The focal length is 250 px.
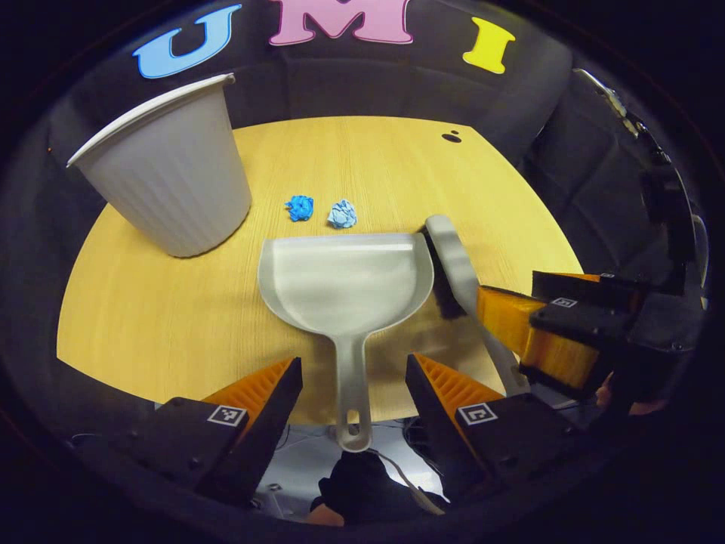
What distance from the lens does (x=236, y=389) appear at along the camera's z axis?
93 millimetres

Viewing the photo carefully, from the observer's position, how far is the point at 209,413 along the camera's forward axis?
0.064 m

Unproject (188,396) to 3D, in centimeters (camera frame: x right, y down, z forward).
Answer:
(-15.8, 13.0, 15.0)

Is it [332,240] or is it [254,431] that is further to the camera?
[332,240]

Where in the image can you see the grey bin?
(168, 181)

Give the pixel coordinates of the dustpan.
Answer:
[346,279]

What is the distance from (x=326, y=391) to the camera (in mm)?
171

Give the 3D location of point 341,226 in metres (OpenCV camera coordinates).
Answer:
(-0.022, -0.056, 0.253)

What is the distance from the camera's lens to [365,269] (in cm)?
22.6

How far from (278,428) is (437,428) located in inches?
2.94

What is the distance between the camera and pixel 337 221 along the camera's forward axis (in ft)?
0.818

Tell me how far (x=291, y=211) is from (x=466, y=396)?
0.256 metres

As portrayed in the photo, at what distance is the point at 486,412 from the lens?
0.068 m

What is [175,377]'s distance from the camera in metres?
0.158

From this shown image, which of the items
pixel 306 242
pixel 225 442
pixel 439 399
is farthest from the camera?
pixel 306 242

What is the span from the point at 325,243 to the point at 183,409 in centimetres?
19.2

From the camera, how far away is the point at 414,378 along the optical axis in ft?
0.422

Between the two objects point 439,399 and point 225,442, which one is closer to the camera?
point 225,442

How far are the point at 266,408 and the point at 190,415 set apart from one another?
0.035m
